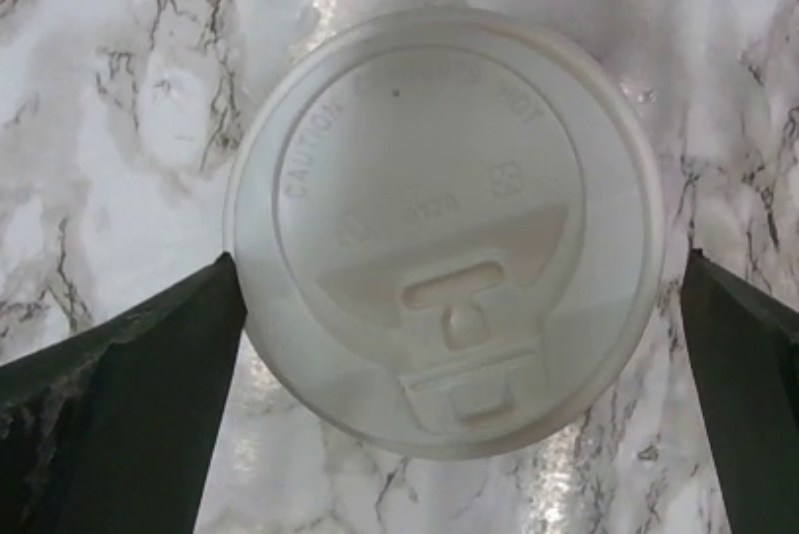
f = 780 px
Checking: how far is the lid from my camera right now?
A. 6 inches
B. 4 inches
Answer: A. 6 inches
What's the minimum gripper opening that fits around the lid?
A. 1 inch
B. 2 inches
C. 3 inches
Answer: C. 3 inches
